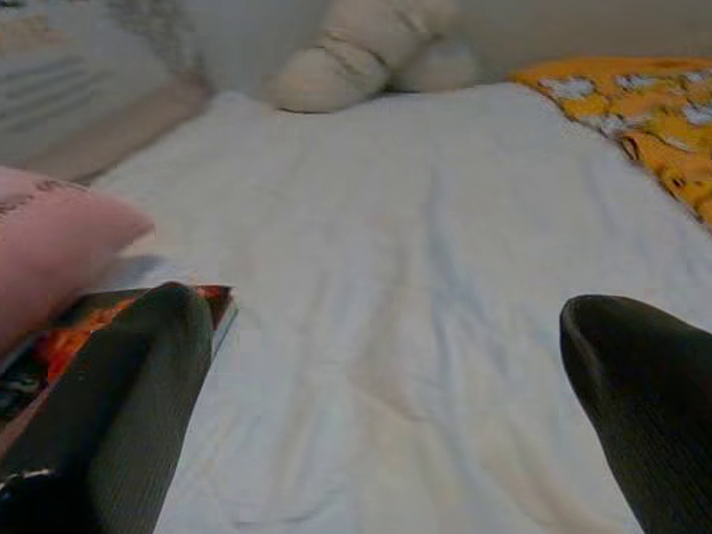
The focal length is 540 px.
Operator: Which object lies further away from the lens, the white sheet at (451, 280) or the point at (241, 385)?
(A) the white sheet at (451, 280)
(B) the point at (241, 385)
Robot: A
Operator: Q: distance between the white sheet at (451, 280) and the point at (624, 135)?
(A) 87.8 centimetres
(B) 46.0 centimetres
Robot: B
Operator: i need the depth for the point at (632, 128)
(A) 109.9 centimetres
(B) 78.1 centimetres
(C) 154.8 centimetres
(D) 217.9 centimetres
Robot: B
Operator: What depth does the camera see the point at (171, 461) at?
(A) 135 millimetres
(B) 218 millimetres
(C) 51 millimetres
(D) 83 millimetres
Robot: D
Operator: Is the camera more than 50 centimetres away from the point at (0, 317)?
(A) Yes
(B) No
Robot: B
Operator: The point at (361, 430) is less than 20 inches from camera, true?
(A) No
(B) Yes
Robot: B
